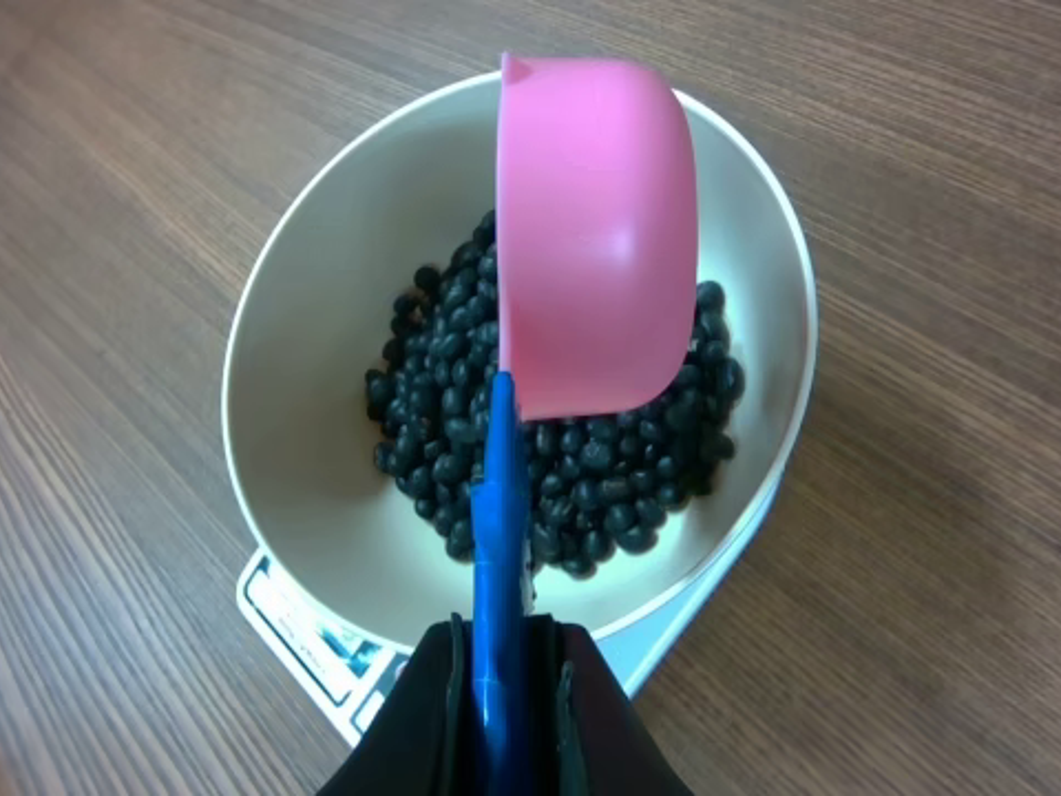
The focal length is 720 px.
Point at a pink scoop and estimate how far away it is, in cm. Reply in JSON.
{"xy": [595, 202], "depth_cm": 12.4}
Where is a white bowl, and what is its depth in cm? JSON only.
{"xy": [379, 220], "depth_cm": 24.6}
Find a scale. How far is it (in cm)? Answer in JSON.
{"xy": [345, 666], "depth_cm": 27.1}
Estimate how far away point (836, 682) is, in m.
0.228
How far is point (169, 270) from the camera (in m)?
0.395
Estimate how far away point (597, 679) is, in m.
0.075
